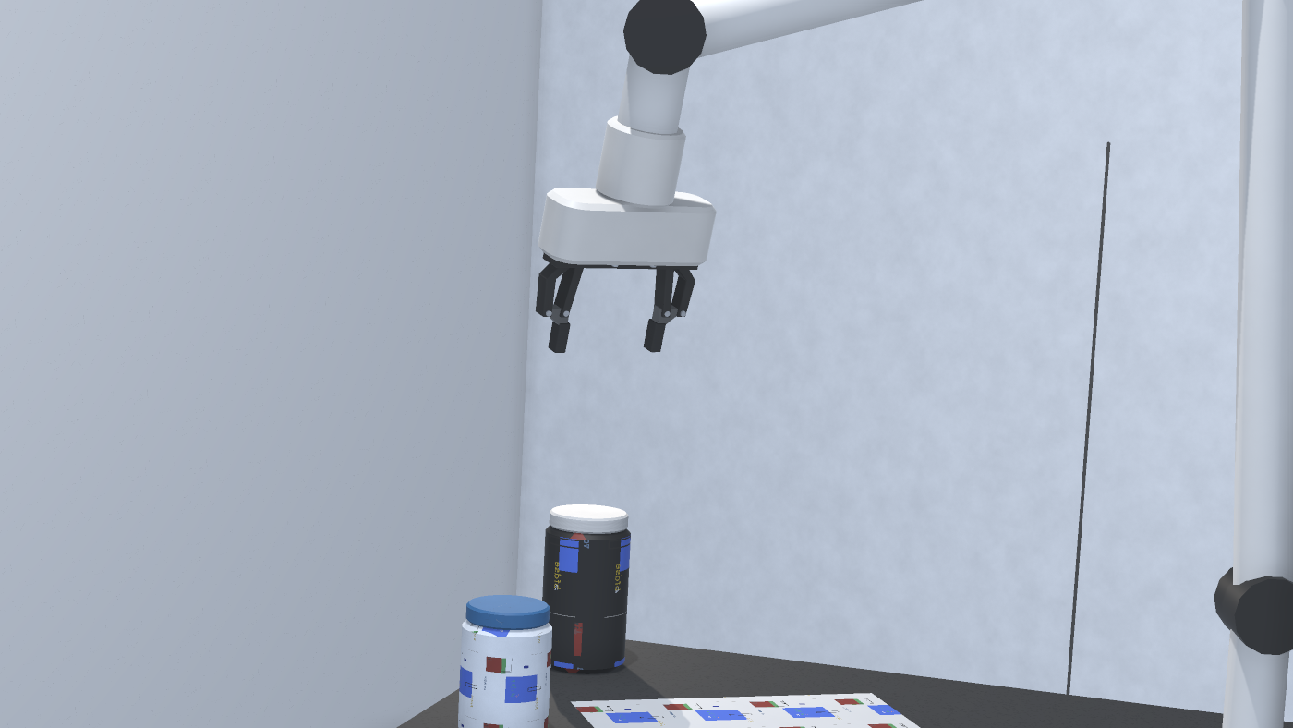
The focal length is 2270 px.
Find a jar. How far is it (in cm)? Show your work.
Location: (586, 587)
Opposite edges: (581, 674), (589, 505)
Apparent size = √((589 - 581)² + (674 - 505)²) = 169 px
Physical size ≈ 16.2 cm
Distance = focal length · physical size / apparent size = 2270 · 16.2 / 169 = 217.6 cm
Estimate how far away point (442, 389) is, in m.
5.21
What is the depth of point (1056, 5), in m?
4.45
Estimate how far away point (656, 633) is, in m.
5.21
